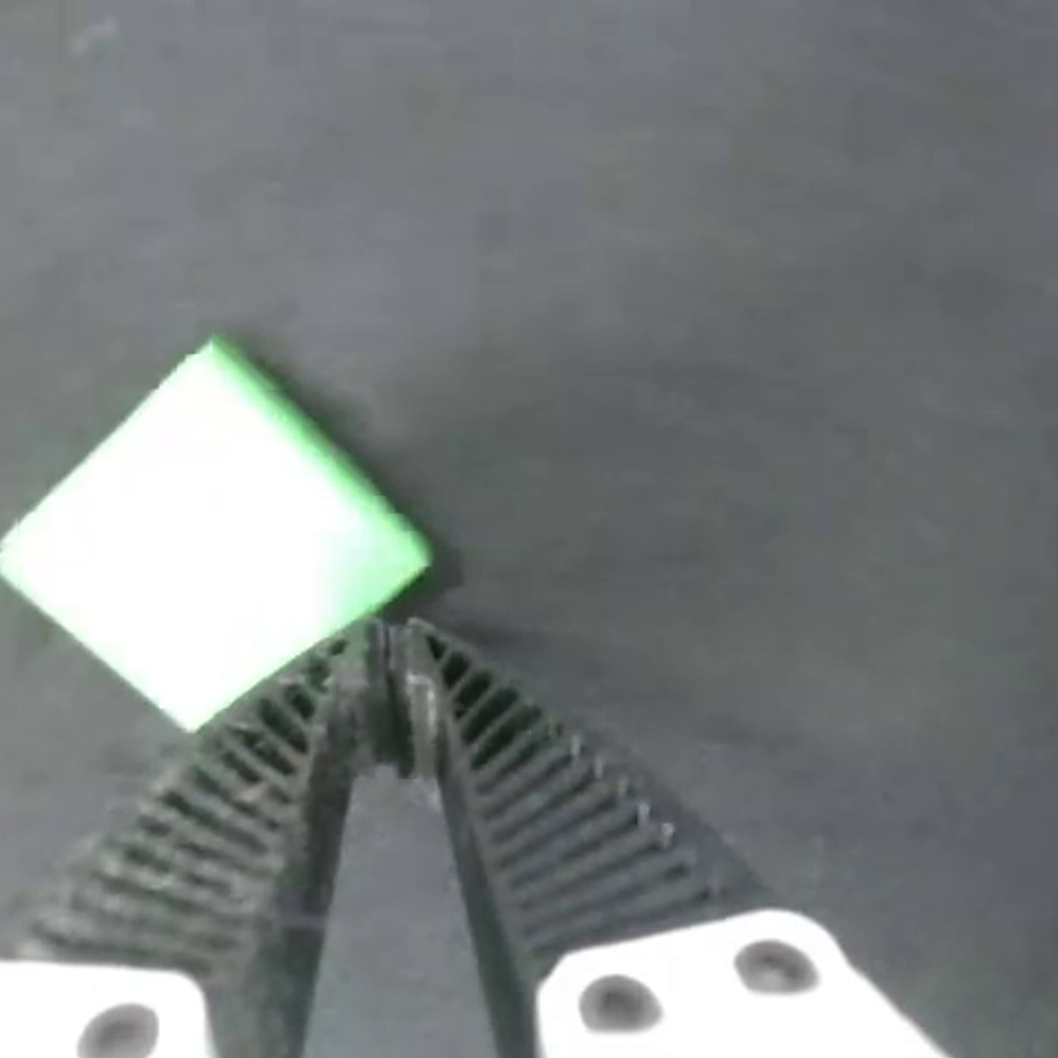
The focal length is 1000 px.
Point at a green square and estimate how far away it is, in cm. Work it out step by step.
Location: (215, 534)
Edges: (103, 661), (330, 441)
Apparent size = sqrt((330 - 103)^2 + (661 - 441)^2) = 316 px
Physical size: about 3.9 cm
Depth = focal length * physical size / apparent size = 1000 * 3.9 / 316 = 12.3 cm
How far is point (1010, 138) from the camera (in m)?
0.115
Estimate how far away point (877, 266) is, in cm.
11.8
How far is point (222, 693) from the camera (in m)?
0.123
